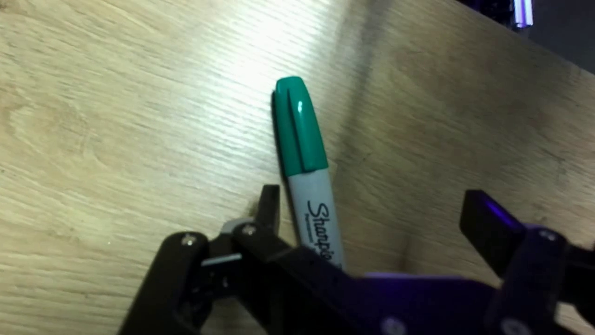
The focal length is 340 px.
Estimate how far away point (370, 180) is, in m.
0.206
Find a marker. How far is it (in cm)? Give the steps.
Position in the image: (296, 123)
Opposite edges: (287, 178), (327, 170)
Size in the image = sqrt((327 - 287)**2 + (178 - 170)**2) = 41 px
Real size ~ 2.3 cm
Distance = focal length * real size / size in the image = 340 * 2.3 / 41 = 19.1 cm
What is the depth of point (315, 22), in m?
0.208
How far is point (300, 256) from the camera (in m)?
0.098
